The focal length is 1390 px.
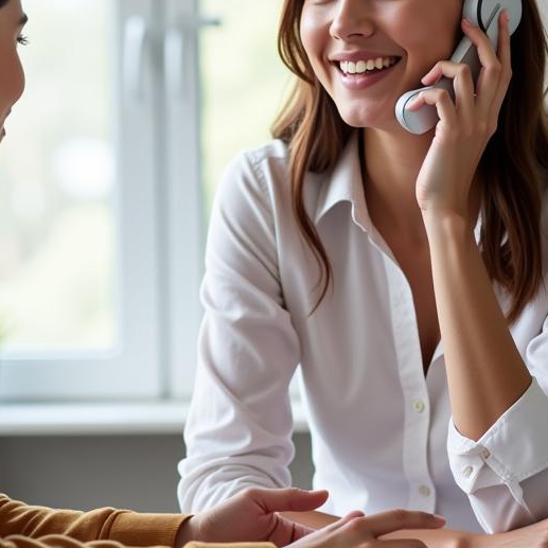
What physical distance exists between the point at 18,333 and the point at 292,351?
130cm

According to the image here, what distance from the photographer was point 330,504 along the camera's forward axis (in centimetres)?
190

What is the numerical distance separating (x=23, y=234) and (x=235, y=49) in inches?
24.0

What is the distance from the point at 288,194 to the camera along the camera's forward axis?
190cm

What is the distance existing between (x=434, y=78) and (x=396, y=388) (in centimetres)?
40

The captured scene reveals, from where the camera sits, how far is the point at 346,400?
1.85 meters

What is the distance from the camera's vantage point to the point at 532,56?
6.23 ft

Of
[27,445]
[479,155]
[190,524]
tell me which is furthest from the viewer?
[27,445]

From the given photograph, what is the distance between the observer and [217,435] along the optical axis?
1746 mm

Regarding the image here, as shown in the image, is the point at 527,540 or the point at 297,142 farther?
the point at 297,142

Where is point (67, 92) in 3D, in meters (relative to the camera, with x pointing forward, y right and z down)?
(2.97, -0.45, -0.39)

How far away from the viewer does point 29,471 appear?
112 inches

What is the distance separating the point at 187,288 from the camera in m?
2.95

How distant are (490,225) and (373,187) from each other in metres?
0.20

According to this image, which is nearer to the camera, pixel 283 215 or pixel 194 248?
pixel 283 215

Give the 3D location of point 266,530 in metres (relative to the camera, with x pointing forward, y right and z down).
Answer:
(1.36, -0.01, 0.25)

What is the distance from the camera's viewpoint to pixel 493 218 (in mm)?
1824

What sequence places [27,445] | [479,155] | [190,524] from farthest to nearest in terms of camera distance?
[27,445], [479,155], [190,524]

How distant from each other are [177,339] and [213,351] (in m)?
1.16

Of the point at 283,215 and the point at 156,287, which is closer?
the point at 283,215

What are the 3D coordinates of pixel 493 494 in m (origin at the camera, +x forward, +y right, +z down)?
(1.62, 0.25, 0.25)

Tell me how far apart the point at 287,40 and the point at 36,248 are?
4.03ft

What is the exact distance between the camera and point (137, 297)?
295 centimetres
